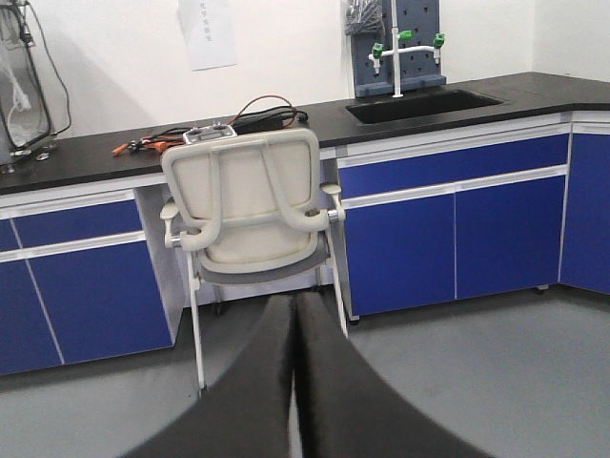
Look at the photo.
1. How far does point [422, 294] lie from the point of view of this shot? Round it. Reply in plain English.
The camera is separated from point [422, 294] by 174 cm.
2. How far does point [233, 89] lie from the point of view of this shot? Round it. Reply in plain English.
The camera is separated from point [233, 89] by 210 cm.
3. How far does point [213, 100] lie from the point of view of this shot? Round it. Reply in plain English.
The camera is separated from point [213, 100] by 211 cm.
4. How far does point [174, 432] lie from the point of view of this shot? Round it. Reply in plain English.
The camera is separated from point [174, 432] by 6 cm.
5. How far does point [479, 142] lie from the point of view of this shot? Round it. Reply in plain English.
The camera is separated from point [479, 142] by 155 cm.
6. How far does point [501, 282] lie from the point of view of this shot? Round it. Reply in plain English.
The camera is separated from point [501, 282] by 176 cm.
